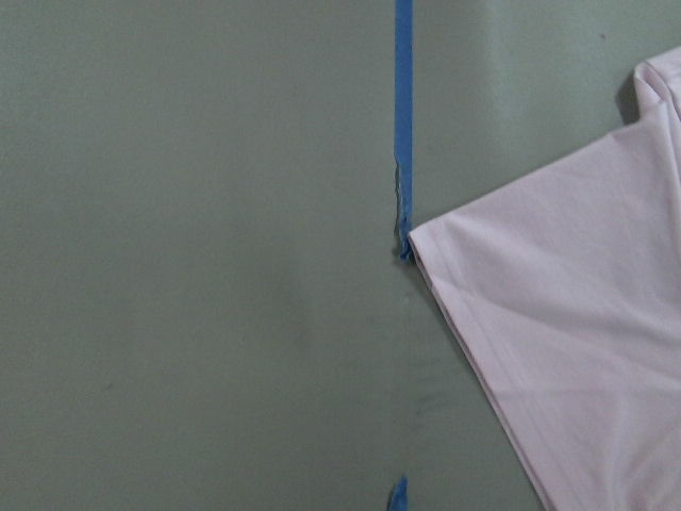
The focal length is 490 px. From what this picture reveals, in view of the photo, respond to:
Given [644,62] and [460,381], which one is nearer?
[460,381]

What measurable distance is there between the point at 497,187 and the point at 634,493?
0.173m

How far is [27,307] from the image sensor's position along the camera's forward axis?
248 mm

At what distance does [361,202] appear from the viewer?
269 mm

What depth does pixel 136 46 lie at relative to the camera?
0.275m

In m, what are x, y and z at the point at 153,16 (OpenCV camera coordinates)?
(-0.106, -0.137, 0.279)

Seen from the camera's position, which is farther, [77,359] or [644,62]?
[644,62]

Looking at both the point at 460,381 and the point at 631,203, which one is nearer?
the point at 460,381

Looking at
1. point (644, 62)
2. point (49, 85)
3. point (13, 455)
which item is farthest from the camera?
point (644, 62)

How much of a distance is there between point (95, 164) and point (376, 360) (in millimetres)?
181

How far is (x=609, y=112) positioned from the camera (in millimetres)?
287

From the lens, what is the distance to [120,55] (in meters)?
0.274

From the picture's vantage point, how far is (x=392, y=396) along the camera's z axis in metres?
0.253

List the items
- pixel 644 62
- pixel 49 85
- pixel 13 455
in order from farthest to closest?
pixel 644 62 → pixel 49 85 → pixel 13 455

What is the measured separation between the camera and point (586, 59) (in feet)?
0.958

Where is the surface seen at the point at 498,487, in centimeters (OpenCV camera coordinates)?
(7.9, 11.5, 24.9)

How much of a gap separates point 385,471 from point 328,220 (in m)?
0.131

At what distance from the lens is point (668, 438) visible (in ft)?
0.845

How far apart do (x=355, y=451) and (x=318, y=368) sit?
0.045m

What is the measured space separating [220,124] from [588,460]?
0.862 ft

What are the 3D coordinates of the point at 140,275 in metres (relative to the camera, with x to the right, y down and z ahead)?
(-0.103, 0.009, 0.255)

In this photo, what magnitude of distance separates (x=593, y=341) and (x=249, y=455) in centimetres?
18.8

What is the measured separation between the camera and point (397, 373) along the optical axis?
0.255 m
